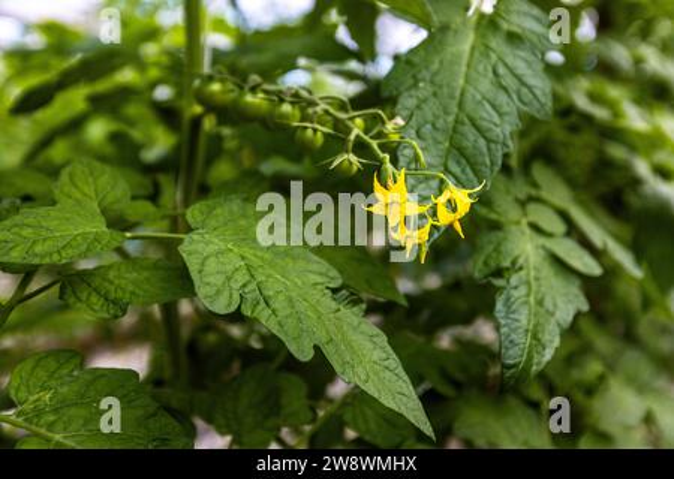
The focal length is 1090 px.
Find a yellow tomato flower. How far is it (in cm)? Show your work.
Location: (394, 202)
Edges: (375, 174), (405, 234)
Size in pixels = √((405 - 375)² + (234 - 174)²) = 67 px
Physical size ≈ 2.2 cm
Depth = focal length × physical size / size in pixels = 1090 × 2.2 / 67 = 35.8 cm
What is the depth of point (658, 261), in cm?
51.7
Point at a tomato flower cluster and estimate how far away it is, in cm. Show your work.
Location: (348, 162)
Edges: (204, 78), (462, 219)
Size in pixels = √((462 - 204)² + (219 - 78)²) = 294 px
Physical size ≈ 11.0 cm
Depth = focal length × physical size / size in pixels = 1090 × 11.0 / 294 = 40.8 cm
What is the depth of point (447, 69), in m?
0.404
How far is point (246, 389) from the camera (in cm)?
43.5
